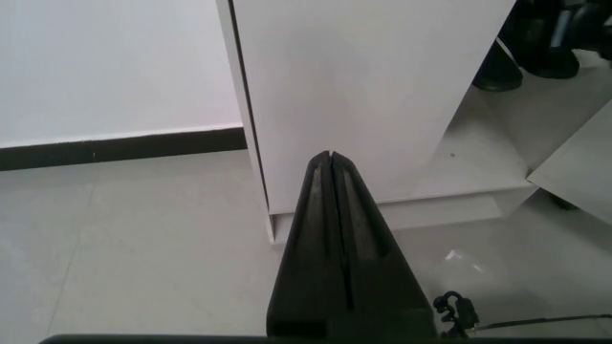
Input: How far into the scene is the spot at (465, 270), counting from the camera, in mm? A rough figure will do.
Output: 524 mm.
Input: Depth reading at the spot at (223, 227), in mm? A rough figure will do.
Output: 554 mm, roughly.
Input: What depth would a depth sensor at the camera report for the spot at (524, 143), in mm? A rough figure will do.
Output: 479 mm.
